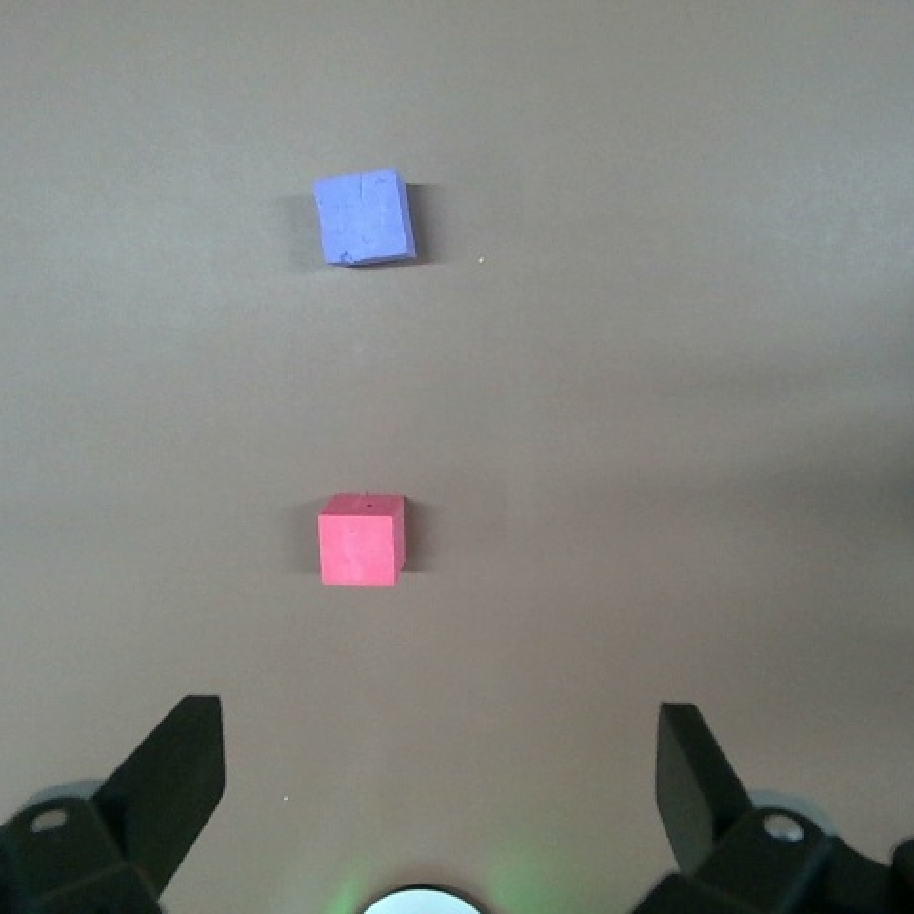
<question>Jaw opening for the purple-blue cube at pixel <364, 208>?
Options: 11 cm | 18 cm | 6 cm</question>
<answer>6 cm</answer>
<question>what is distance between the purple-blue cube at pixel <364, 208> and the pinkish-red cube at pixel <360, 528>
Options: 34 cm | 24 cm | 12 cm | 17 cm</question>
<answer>24 cm</answer>
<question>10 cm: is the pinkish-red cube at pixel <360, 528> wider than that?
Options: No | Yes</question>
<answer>No</answer>
